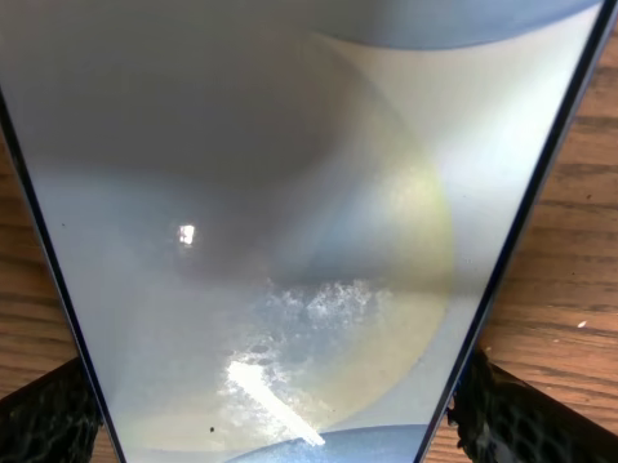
[INFO] the phone at (281, 151) from gripper fingertips (centimetres): 6
